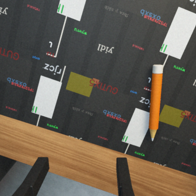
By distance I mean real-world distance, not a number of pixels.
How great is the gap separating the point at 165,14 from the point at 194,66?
0.085m

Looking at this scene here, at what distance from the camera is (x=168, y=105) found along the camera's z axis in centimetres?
26.3

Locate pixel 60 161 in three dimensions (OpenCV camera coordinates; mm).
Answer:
(-64, 108, 298)

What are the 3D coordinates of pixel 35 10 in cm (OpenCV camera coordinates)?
(-8.4, -11.7, 23.6)

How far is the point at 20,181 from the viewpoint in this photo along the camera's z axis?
3.903ft

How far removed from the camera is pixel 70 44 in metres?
0.245

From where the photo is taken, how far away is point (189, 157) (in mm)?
285

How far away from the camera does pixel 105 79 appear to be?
25.6cm

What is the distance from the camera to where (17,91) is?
0.267m

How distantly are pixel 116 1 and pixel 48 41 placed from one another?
10.7cm

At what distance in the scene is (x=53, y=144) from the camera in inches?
11.41

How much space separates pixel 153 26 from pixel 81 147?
0.217 m

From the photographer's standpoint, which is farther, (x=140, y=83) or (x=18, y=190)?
(x=140, y=83)

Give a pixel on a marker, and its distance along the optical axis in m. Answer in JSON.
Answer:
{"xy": [155, 99], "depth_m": 0.246}

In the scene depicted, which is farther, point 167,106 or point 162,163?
point 162,163

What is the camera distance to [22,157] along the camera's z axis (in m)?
0.299

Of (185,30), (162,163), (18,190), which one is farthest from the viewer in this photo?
(162,163)

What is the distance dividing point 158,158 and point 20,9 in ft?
1.007
